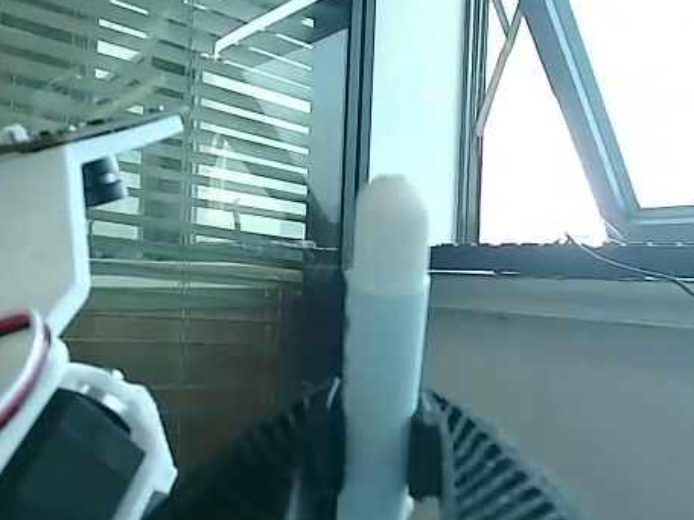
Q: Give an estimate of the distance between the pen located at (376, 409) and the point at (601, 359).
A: 17.0 inches
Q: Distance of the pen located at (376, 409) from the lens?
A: 4.8 inches
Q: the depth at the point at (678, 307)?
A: 17.0 inches
